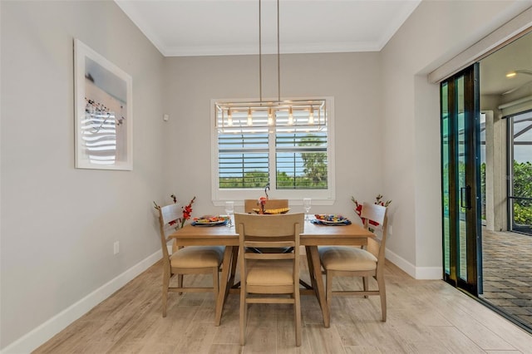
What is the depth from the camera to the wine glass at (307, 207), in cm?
263.3
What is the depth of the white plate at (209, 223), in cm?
239.6
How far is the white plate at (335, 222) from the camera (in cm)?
240.6
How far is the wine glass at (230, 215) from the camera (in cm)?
245.1
